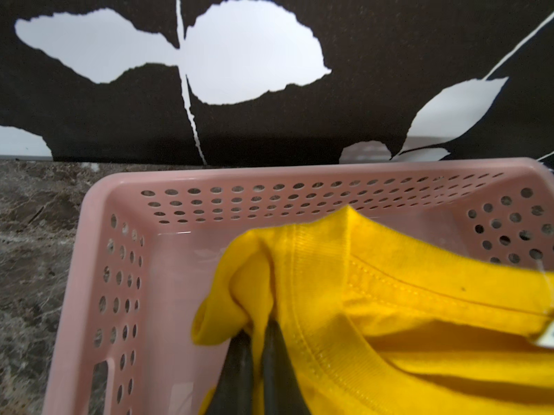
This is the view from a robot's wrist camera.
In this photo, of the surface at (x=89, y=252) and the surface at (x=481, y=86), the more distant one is the surface at (x=481, y=86).
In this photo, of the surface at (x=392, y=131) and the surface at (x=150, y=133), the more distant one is the surface at (x=392, y=131).
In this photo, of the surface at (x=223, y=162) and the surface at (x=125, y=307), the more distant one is the surface at (x=223, y=162).
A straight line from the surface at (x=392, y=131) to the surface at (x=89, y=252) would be 26 cm long.
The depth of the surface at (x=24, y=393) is 15 cm.
